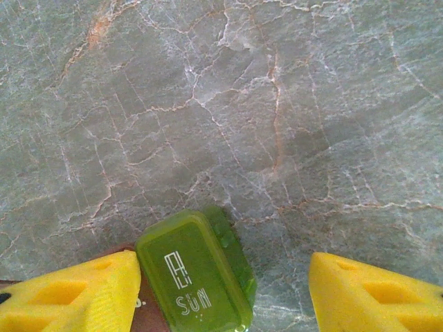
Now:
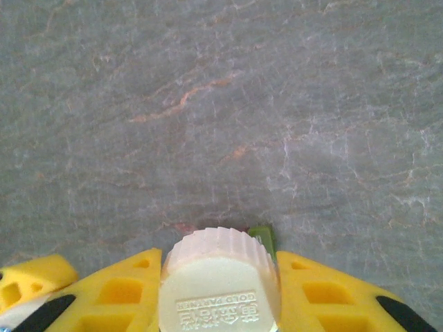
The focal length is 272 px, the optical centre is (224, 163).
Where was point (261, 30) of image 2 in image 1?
out of view
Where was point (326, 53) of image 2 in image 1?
out of view
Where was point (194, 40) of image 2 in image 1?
out of view
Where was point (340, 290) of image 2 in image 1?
on the gripper
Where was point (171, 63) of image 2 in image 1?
out of view
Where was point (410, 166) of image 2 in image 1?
out of view
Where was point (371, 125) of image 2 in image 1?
out of view
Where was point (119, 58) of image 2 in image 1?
out of view
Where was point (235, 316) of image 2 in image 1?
moved
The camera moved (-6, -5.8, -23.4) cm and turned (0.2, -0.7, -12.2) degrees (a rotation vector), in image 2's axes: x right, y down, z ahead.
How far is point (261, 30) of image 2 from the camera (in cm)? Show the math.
Match in image 1: out of view, so can't triangulate
Depth by eye ≈ 35.3 cm
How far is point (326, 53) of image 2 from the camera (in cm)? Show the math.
Match in image 1: out of view, so can't triangulate
Depth by eye ≈ 32.4 cm
